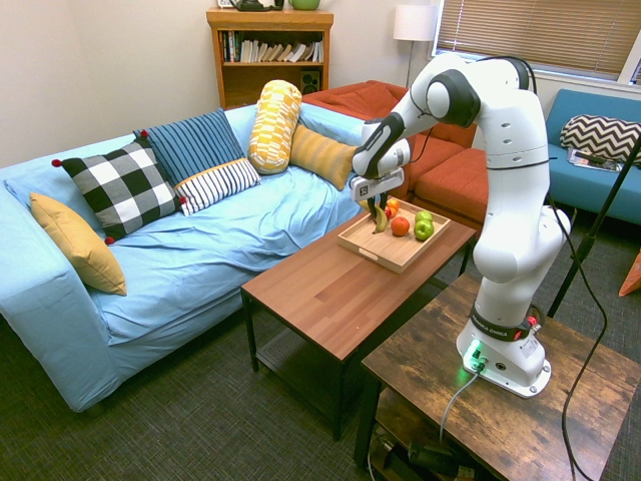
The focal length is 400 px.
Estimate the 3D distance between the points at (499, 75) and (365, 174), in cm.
45.5
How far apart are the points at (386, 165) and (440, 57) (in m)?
0.345
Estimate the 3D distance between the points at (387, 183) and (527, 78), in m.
0.592
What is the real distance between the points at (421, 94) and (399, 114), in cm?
8.6
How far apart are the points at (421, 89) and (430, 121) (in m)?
0.089
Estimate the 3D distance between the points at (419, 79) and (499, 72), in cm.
18.6
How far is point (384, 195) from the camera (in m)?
1.378
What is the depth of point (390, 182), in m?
1.352
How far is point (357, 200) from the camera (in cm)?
132.4
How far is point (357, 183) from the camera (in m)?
1.292
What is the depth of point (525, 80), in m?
0.802
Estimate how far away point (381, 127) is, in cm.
103.1
